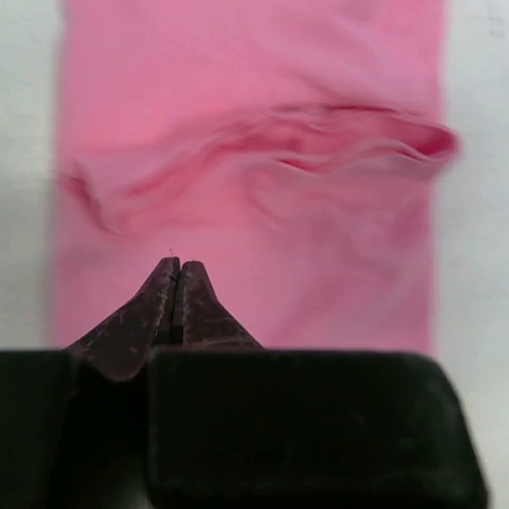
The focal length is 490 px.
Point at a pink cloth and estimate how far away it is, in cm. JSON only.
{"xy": [249, 130], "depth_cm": 27.9}
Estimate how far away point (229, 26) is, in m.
0.276
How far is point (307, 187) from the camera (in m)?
0.291
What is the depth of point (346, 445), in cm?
3.1
